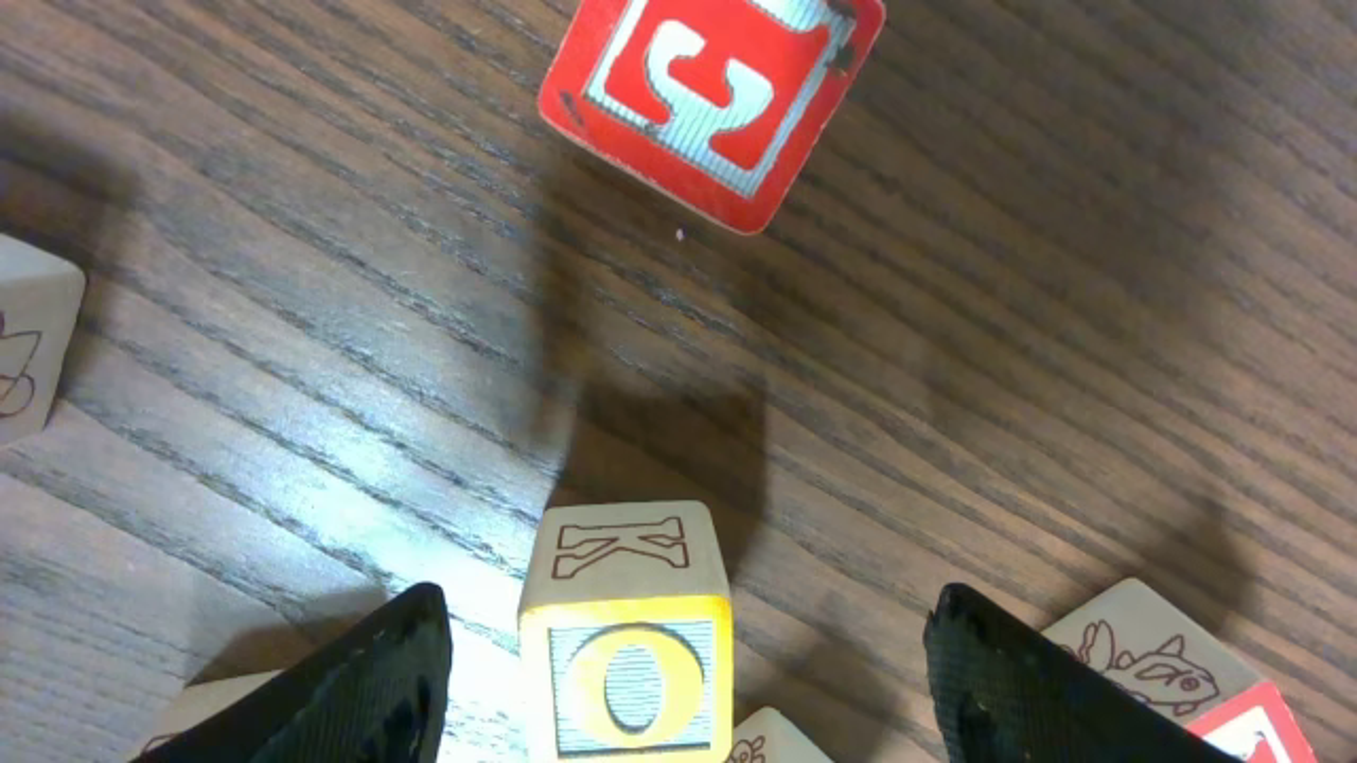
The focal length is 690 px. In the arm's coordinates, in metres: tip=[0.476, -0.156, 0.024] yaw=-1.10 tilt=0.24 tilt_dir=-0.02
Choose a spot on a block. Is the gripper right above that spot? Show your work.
Block: at (624, 607)
Going straight down, the gripper lands at: (676, 626)
Error right in the picture: about -0.007 m
Error up in the picture: about 0.004 m
Picture right, in the arm's axes = (cos(yaw), sin(yaw)) = (cos(-1.10), sin(-1.10)) = (0.454, -0.891)
Picture up, in the arm's axes = (-sin(yaw), cos(yaw)) = (0.891, 0.454)
Move = error right * picture right + error up * picture up = -0.007 * (0.454, -0.891) + 0.004 * (0.891, 0.454) = (0.000, 0.008) m
Target = tip + move = (0.476, -0.156) + (0.000, 0.008) = (0.476, -0.148) m
Length of the move = sqrt(0.000^2 + 0.008^2) = 0.008 m
Lined up (within 0.02 m)? 0.008 < 0.02, so yes
